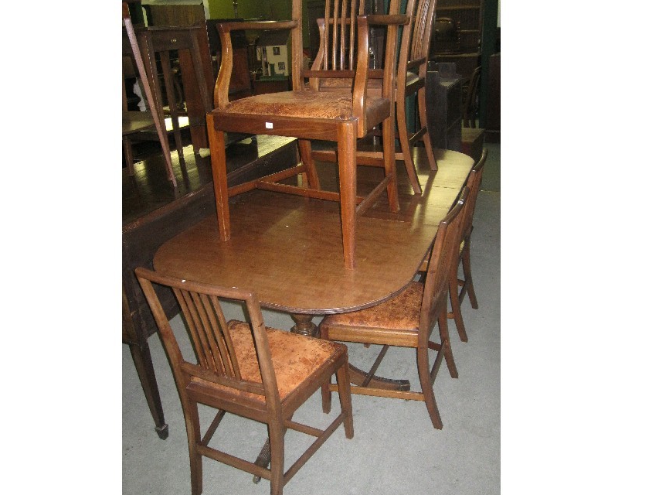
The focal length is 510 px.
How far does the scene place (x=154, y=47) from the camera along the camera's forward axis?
2.31 metres

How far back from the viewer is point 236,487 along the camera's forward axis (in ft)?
5.51

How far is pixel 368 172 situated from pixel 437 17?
6000 millimetres

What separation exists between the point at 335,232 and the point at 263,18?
10581 millimetres

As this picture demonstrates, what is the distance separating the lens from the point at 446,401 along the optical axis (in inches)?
79.8

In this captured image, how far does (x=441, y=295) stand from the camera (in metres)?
1.86

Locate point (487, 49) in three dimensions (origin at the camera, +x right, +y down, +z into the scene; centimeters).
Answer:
(189, -237, 613)

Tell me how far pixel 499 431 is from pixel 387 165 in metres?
1.09

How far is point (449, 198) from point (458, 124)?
214 cm

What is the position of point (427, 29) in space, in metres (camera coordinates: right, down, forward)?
(0.48, -1.07, 2.51)

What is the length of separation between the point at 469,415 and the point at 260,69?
18.0ft

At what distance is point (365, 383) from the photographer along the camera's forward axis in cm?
193

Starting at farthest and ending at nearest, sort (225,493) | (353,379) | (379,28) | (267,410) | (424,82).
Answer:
(379,28)
(424,82)
(353,379)
(225,493)
(267,410)

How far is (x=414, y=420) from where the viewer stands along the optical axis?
1942 mm

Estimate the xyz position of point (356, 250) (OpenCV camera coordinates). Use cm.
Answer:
(10, 1, 184)

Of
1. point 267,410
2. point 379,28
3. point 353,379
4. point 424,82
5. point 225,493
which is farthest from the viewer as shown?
point 379,28

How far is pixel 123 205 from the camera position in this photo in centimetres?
199

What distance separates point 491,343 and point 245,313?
1.19 meters

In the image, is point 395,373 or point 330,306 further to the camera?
point 395,373

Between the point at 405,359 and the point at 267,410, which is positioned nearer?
the point at 267,410

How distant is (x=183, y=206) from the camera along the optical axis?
7.05 feet

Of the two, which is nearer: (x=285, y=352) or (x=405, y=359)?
(x=285, y=352)

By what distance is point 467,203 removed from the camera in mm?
1987
